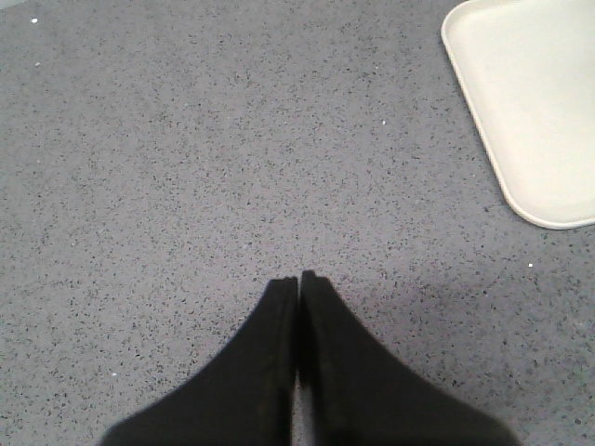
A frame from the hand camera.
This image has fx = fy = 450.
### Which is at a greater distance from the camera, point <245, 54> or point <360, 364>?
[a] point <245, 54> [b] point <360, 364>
[a] point <245, 54>

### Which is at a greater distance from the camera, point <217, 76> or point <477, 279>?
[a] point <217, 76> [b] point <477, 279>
[a] point <217, 76>

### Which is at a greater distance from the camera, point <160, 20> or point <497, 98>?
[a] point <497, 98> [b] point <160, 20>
[b] point <160, 20>

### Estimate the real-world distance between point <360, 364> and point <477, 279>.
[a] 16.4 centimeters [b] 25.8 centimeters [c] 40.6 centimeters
[b] 25.8 centimeters

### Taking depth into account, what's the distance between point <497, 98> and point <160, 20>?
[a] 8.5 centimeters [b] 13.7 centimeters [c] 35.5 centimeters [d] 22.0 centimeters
[c] 35.5 centimeters

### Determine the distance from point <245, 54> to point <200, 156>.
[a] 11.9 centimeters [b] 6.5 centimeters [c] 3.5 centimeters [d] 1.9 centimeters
[a] 11.9 centimeters

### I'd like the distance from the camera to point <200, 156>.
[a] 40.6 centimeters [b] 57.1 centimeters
[a] 40.6 centimeters

